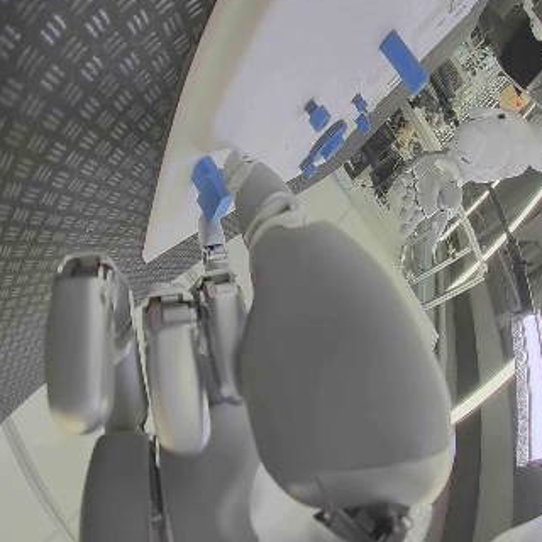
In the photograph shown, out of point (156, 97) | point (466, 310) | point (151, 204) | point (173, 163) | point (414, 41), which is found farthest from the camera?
point (466, 310)

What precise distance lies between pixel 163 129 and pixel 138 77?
0.030 m

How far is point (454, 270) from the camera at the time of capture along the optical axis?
8.017ft

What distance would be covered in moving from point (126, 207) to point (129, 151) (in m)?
0.037

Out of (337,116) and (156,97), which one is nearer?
(156,97)

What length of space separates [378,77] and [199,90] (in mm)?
224

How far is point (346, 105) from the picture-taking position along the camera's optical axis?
23.5 cm

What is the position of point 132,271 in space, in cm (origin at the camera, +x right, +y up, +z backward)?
(-12.5, -0.2, -18.7)

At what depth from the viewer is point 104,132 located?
0.067 metres

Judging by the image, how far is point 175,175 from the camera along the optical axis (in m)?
0.114

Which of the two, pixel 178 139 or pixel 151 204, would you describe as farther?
pixel 151 204

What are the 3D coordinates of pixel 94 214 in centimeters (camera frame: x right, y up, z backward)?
(-9.0, 2.2, -9.5)

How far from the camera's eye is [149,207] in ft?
0.434

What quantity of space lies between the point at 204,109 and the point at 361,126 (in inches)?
12.96

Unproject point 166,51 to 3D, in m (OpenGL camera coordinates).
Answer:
(-0.037, 0.061, -0.061)

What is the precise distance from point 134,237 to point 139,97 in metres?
0.096

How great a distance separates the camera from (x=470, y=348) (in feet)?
6.601

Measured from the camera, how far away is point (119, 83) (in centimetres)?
5.7

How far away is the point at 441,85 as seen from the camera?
60.4 centimetres

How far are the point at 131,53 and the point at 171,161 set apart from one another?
5.1cm

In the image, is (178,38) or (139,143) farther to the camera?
(139,143)

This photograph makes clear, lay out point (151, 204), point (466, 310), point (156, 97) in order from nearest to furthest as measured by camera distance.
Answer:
point (156, 97) < point (151, 204) < point (466, 310)

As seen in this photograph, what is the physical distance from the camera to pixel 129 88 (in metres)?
0.062
